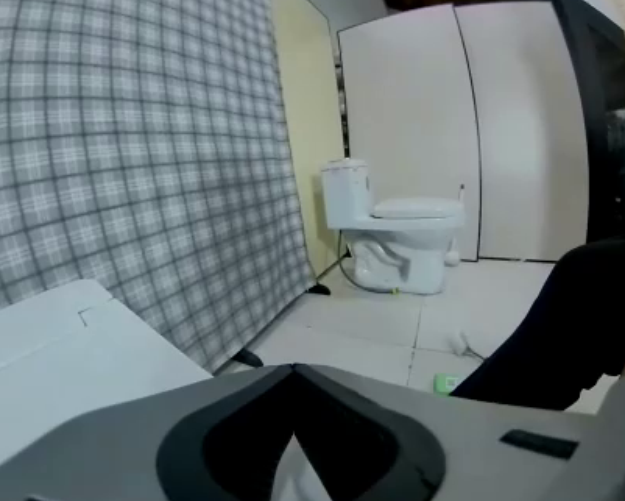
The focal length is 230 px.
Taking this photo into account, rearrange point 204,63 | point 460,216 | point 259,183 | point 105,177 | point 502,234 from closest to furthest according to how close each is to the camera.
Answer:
point 105,177
point 204,63
point 259,183
point 460,216
point 502,234

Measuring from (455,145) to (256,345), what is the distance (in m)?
1.57

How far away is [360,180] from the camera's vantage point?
1081 millimetres

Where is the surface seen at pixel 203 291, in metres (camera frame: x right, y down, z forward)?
(-0.310, 0.117, 0.626)

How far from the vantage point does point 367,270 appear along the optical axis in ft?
4.05

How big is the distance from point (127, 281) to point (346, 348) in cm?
70.2

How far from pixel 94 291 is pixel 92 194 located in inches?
9.59

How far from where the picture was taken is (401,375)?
0.65 meters

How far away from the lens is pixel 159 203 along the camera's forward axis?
1.633ft

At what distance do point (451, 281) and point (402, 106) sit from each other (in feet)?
3.77

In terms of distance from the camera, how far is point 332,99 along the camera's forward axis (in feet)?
4.60

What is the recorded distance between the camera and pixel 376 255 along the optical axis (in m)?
1.20

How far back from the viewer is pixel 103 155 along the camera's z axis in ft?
1.20

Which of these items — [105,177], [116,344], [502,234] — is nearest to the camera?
[116,344]

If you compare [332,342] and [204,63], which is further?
[332,342]

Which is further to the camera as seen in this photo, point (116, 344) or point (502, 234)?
point (502, 234)

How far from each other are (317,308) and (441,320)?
1.754 feet

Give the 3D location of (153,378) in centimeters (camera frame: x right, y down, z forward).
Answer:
(-10.7, 8.9, 13.0)

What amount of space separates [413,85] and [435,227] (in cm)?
107.1

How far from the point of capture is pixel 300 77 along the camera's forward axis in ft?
3.54

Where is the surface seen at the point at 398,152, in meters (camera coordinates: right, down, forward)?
(0.581, -0.656, 1.477)

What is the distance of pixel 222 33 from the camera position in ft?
1.95

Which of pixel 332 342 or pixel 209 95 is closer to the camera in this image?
pixel 209 95
